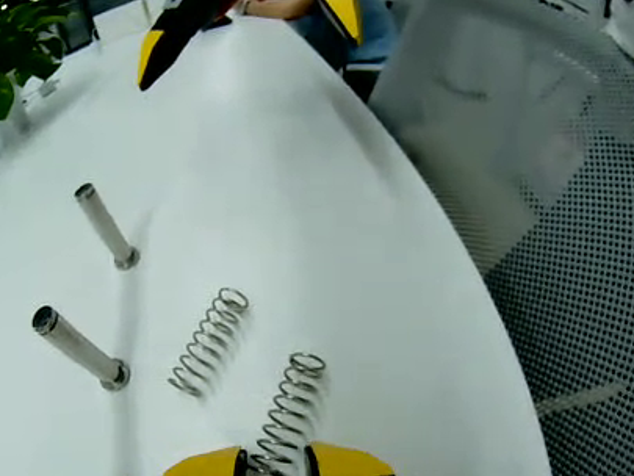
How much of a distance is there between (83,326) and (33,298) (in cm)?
6.2

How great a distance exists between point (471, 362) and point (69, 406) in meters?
0.20

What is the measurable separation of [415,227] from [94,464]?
8.42 inches

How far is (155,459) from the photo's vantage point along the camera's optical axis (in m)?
0.10

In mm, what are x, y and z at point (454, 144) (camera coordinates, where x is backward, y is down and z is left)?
(-239, -76, -109)

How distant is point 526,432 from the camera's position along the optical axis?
0.363 ft

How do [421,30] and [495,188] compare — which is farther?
[421,30]

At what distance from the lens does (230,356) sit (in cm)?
13.9

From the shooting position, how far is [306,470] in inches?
3.89

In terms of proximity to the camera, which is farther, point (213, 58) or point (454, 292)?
point (213, 58)

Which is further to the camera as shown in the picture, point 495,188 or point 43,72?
point 43,72

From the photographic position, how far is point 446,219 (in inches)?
7.88

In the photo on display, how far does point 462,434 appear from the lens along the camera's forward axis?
0.11 meters

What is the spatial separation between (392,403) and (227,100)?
0.33m

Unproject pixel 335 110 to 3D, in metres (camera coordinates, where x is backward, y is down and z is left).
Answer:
(-0.304, -0.123, -0.021)

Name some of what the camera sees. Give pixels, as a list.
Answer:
- mesh chair (601, 224)

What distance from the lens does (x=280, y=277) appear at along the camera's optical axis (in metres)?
0.17

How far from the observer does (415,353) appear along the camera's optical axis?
141mm
